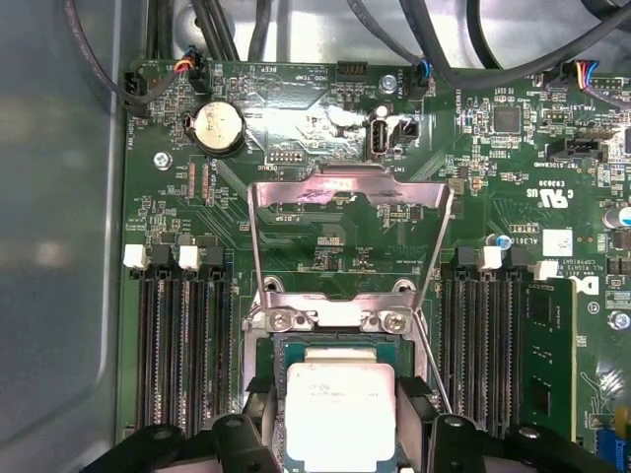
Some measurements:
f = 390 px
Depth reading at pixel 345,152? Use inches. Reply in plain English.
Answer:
Pixel 345,152 sits about 6.6 inches away.
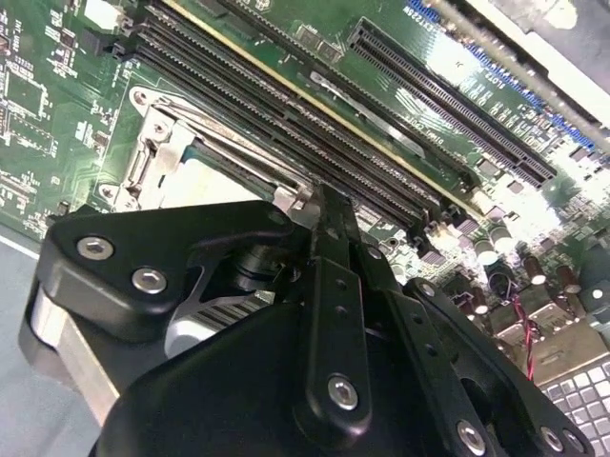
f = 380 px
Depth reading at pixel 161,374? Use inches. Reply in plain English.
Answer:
Pixel 161,374 sits about 2.3 inches away.
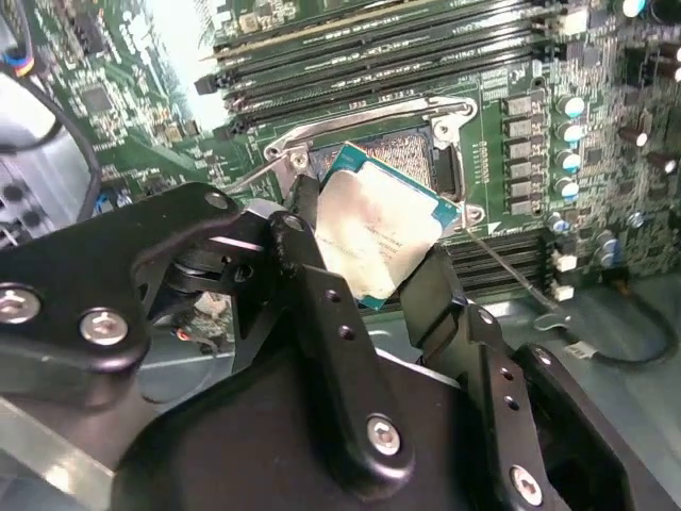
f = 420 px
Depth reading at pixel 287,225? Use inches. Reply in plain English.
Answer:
Pixel 287,225 sits about 4.4 inches away.
